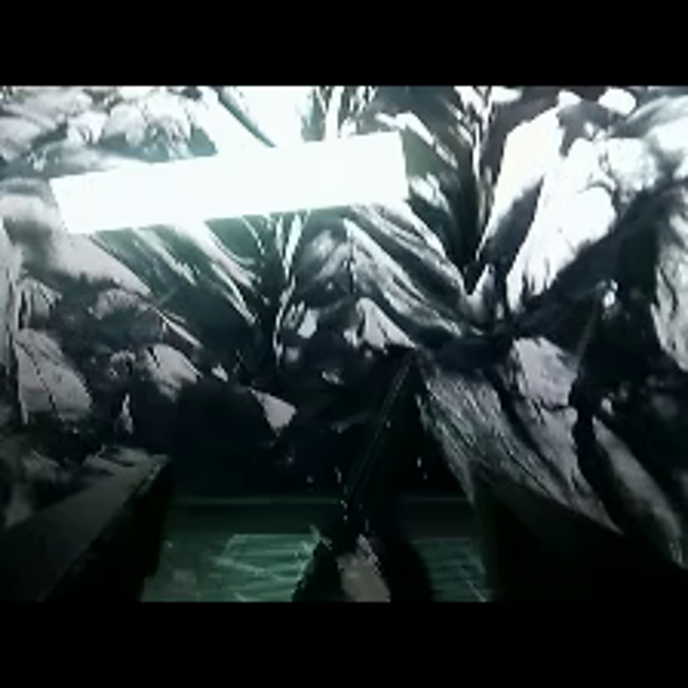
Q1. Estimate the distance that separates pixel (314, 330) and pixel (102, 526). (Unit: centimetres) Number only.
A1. 19

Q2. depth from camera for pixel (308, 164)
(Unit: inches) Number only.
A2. 11

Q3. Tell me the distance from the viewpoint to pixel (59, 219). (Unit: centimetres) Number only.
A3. 33

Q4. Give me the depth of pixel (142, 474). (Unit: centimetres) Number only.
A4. 17

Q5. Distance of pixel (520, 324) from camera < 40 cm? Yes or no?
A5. Yes

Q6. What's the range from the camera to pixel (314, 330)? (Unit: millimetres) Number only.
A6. 322

